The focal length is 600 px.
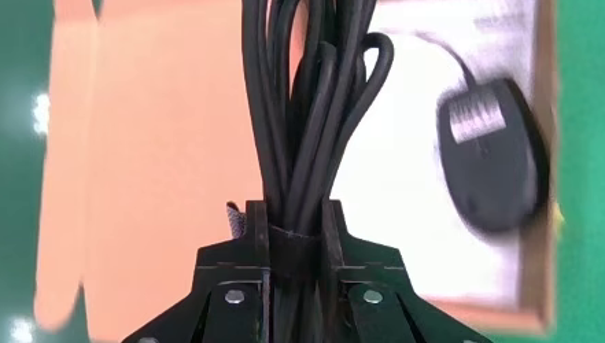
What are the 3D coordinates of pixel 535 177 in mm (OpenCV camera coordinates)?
(136, 4, 359)

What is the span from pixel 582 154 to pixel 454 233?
0.089 metres

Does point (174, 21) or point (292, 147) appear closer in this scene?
point (292, 147)

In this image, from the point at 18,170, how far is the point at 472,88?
45.4 cm

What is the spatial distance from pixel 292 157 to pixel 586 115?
276mm

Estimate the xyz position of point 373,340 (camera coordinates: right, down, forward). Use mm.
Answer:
(13, 30, 106)

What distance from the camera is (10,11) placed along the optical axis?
623mm

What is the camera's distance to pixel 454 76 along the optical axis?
406 millimetres

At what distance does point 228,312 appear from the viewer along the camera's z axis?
0.114 metres

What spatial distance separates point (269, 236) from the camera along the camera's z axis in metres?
0.154

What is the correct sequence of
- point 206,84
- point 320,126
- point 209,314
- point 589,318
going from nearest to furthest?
point 209,314 → point 320,126 → point 589,318 → point 206,84

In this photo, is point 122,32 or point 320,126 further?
point 122,32

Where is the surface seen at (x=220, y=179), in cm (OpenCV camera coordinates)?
(-6.2, 0.6, 44.3)

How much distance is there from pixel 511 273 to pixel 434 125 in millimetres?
108

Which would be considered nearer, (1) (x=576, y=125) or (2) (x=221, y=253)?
(2) (x=221, y=253)

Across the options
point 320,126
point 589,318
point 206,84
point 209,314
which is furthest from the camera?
point 206,84

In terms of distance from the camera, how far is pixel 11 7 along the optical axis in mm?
623

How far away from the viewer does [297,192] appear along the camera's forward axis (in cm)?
15.5

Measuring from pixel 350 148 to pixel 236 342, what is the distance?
13.16 inches

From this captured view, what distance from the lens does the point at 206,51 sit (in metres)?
0.460

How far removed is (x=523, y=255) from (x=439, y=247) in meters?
0.052

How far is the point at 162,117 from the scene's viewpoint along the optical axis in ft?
1.556

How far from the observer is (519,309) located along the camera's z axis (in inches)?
14.23
